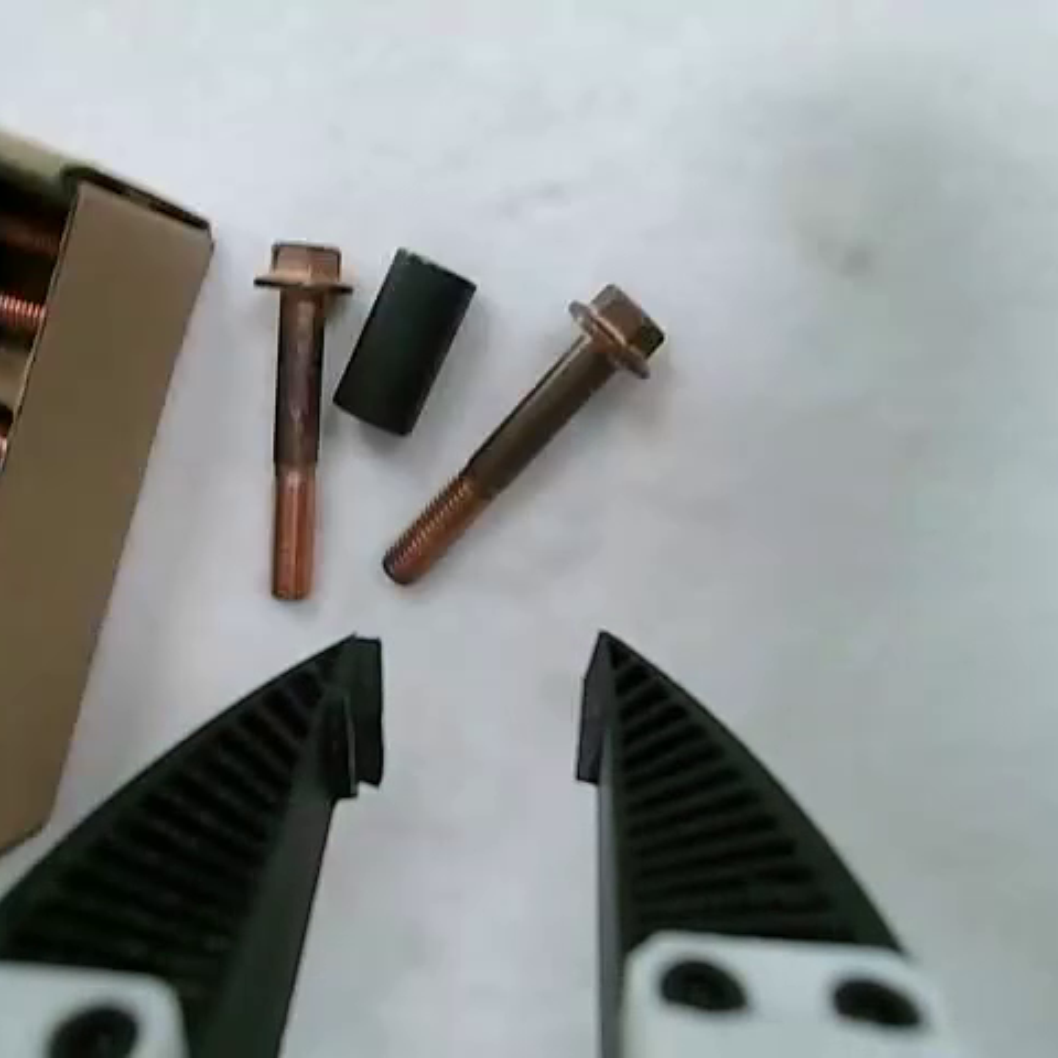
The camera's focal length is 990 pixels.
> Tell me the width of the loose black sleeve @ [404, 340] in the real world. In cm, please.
Something like 1.8 centimeters.
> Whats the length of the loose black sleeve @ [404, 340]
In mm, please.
Around 36 millimeters long.
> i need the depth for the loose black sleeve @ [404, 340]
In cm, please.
Somewhere near 20.9 centimeters.
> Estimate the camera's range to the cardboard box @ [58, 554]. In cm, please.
Roughly 21.8 centimeters.
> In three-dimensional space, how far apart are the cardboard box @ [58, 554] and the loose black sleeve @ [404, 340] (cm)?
8.9 centimeters or so.
